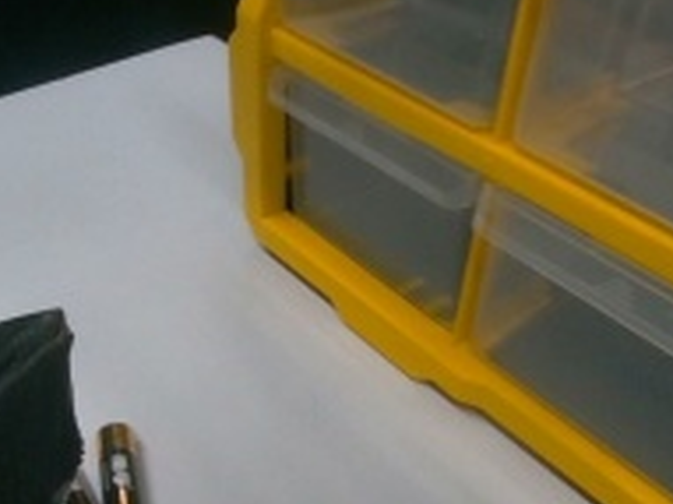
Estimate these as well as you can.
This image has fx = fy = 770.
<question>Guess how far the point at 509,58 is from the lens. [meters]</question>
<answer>Looks like 0.245 m.</answer>
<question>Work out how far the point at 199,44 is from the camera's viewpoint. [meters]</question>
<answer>It's about 0.602 m away.</answer>
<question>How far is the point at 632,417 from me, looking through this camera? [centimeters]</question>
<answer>Roughly 26.3 cm.</answer>
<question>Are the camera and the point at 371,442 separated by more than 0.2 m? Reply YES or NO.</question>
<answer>YES</answer>
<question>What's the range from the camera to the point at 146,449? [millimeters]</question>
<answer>I'd estimate 302 mm.</answer>
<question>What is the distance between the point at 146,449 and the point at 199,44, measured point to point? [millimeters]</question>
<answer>approx 385 mm</answer>
